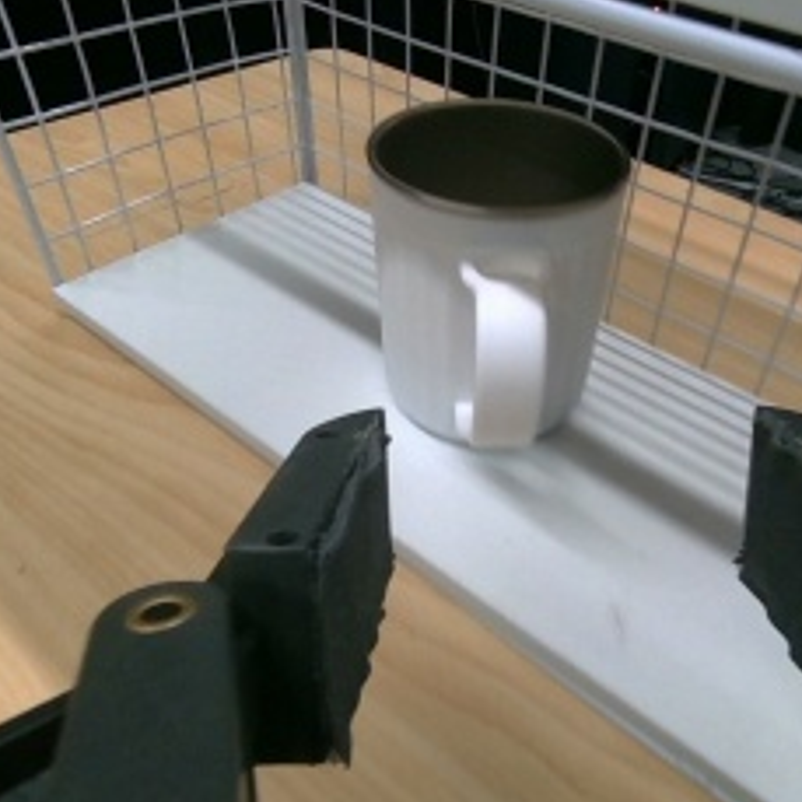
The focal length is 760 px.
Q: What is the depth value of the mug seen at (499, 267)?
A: About 218 millimeters.
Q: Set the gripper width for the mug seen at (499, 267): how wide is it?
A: About 77 millimeters.
